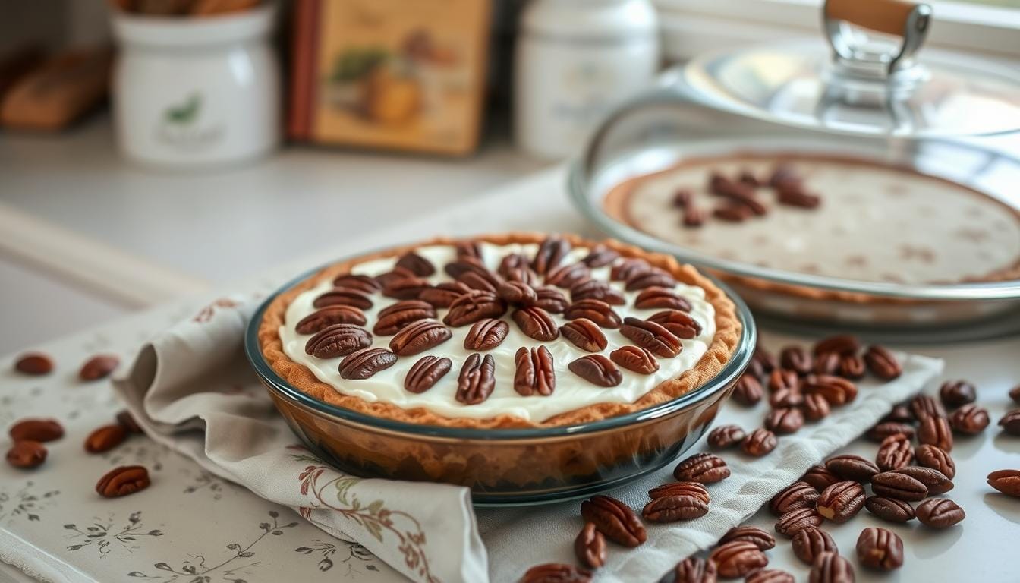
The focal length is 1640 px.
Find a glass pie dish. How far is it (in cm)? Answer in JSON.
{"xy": [506, 447], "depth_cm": 74.4}
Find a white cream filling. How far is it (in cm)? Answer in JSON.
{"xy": [503, 354], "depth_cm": 80.3}
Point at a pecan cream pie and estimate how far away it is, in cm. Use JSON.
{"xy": [498, 332], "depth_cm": 81.5}
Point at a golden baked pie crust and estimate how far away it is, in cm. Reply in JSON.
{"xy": [507, 420], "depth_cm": 74.7}
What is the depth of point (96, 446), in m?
0.86
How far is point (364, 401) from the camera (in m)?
0.77
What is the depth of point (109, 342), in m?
0.99
